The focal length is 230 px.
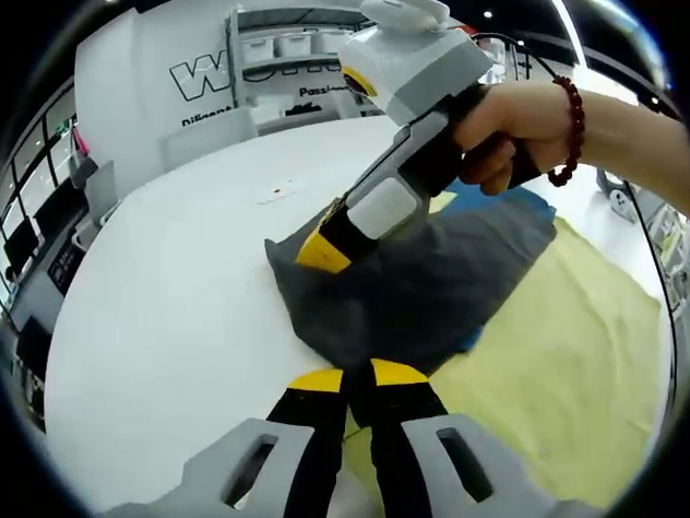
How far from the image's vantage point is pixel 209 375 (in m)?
0.12

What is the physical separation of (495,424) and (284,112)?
2216mm

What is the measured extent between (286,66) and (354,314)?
2640mm

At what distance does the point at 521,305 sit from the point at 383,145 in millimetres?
436

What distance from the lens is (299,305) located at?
0.15m

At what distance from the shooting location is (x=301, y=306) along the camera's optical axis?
149 millimetres

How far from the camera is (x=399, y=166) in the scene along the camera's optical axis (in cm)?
9.8

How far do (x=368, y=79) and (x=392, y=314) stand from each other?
0.14 meters

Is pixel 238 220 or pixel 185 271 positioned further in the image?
pixel 238 220

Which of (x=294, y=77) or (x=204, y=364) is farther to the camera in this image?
(x=294, y=77)

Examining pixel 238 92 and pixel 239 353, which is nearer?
pixel 239 353

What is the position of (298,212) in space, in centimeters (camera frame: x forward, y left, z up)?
(25.8, 5.3, 5.3)

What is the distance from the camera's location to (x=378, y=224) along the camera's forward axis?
0.371 feet

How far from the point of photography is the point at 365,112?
2.15 m

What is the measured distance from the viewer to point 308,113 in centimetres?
171.1

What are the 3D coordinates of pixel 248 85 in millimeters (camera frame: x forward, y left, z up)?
(1717, 995, 1760)

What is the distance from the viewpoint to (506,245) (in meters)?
0.18
